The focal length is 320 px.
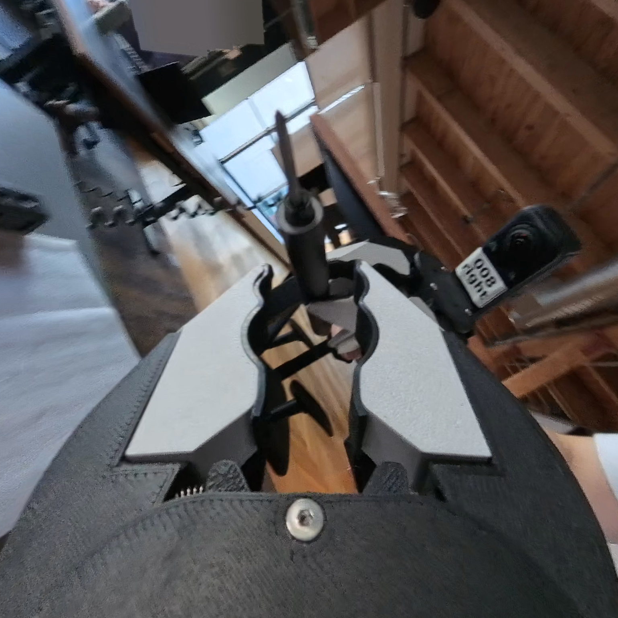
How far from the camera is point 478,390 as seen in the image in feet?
0.248

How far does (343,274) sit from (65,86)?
2.312 metres

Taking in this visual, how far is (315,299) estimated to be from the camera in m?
0.166

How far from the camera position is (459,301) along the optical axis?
9.72 inches

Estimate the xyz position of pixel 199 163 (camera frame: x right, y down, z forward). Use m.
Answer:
(-0.602, -0.810, 1.764)

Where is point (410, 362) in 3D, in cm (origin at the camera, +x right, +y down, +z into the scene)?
(2.6, 1.4, 8.3)

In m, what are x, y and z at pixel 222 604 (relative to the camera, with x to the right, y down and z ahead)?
(-0.011, 0.038, 0.044)

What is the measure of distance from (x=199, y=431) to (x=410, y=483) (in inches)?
1.76

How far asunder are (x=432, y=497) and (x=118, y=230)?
230.6 cm

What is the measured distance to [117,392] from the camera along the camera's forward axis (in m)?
0.078

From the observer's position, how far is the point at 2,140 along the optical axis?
443mm

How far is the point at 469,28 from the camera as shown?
3167 mm

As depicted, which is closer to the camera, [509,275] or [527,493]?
[527,493]

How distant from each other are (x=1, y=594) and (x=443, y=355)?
0.301ft

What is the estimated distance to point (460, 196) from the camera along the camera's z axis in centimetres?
483.6

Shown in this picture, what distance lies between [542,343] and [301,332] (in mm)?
4284

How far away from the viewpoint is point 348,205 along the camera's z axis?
0.782 m

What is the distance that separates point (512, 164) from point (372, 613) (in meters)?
4.500

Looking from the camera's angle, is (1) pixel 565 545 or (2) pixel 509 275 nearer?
(1) pixel 565 545

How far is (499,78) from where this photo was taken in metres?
3.181
